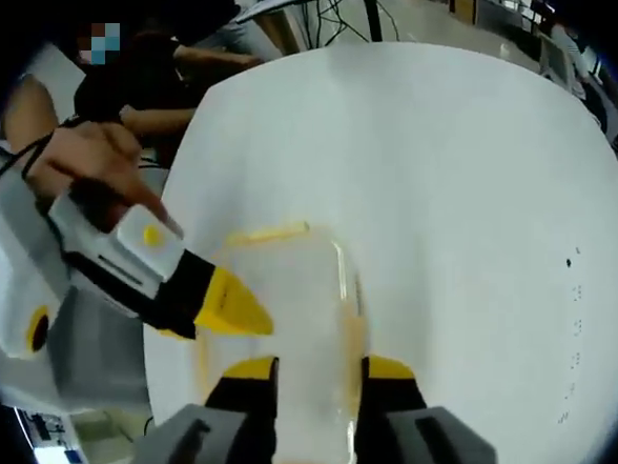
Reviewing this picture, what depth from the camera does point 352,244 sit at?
20.0 cm

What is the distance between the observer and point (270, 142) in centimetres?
27.8

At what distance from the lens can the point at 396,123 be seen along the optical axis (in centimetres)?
23.5

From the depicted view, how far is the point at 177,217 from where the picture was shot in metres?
0.290

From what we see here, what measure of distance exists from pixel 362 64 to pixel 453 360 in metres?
0.443

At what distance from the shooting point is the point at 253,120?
312 millimetres

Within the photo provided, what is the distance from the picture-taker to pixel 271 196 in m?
0.245

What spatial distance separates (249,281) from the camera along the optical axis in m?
0.218

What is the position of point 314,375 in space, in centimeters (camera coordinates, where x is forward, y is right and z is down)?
(16.8, 0.5, 12.8)

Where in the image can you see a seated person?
(155, 76)

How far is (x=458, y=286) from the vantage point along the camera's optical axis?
15.9 cm

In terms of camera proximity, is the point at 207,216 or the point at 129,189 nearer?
the point at 129,189

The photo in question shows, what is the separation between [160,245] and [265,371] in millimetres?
68

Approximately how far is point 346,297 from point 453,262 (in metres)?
0.104

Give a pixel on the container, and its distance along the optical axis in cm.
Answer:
(301,308), 19.3 cm

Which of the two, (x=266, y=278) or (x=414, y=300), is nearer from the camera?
(x=414, y=300)

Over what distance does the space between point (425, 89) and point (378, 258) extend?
0.269 m

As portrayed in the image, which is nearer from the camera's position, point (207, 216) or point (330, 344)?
point (330, 344)

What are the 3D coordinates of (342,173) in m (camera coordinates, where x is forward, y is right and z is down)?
(0.229, 0.035, -0.063)
